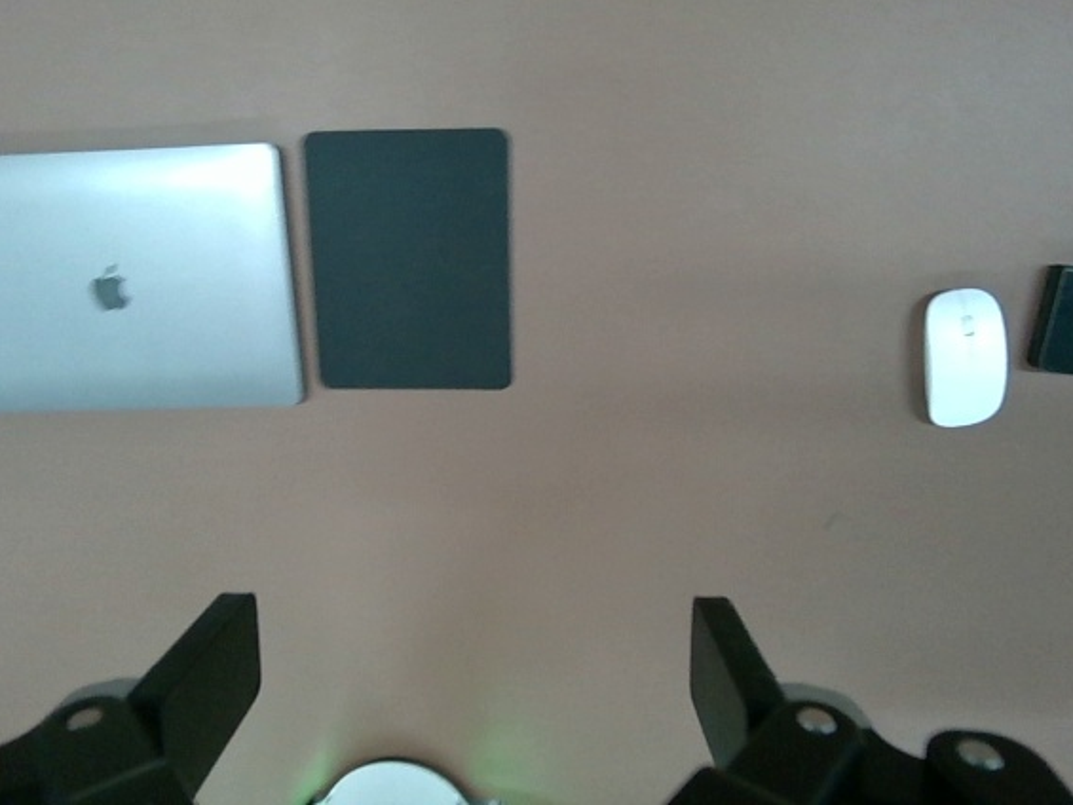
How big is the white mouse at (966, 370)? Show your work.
True span ≈ 10.8 cm
Edges: (966, 289), (966, 424)
Span in the image = 424 − 289 = 135 px
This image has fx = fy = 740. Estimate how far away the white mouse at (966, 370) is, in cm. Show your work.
Depth = focal length × true span / span in the image = 740 × 10.8 / 135 = 59.2 cm
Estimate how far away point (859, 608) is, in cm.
64.7
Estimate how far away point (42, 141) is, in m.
0.580
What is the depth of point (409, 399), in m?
0.618
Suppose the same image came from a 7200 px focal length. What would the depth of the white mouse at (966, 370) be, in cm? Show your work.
Depth = focal length × true span / span in the image = 7200 × 10.8 / 135 = 576.0 cm
